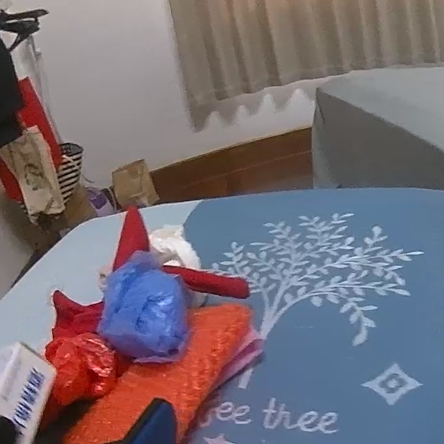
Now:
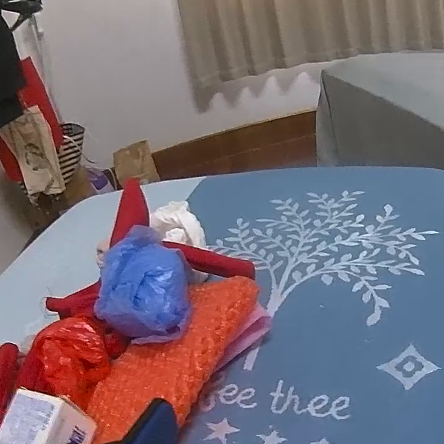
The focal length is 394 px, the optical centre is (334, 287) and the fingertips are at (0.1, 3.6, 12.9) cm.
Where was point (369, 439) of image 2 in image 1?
out of view
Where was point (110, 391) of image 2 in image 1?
[113, 407]
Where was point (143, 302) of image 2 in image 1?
[146, 325]
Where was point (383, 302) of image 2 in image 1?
[370, 322]
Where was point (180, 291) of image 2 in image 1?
[180, 315]
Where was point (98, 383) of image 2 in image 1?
[101, 398]
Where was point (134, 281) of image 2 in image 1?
[136, 305]
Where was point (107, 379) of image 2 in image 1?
[110, 396]
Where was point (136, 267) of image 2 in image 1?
[138, 292]
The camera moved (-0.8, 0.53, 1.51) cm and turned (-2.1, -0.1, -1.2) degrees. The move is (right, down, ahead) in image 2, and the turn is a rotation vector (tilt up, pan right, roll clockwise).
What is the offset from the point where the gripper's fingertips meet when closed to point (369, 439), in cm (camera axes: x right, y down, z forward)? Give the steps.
Match in image 1: out of view, so can't triangulate
Depth ≈ 18.6 cm
Right of the camera ≈ 1.7 cm
Down from the camera ≈ 7.6 cm
From the fingertips = (right, down, depth) - fingertips = (1.7, 7.6, 18.6) - (0.1, 3.6, 12.9) = (1.6, 4.0, 5.7) cm
If I closed now, would that point be between the fingertips? no
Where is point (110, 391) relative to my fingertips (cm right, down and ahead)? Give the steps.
Match in image 1: (113, 407)
Lens distortion: too large to triangulate
Depth ≈ 19.8 cm
Right of the camera ≈ -13.2 cm
Down from the camera ≈ 6.1 cm
From the fingertips = (right, down, depth) - fingertips = (-13.2, 6.1, 19.8) - (0.1, 3.6, 12.9) = (-13.3, 2.5, 6.9) cm
If I closed now, would that point be between the fingertips? no
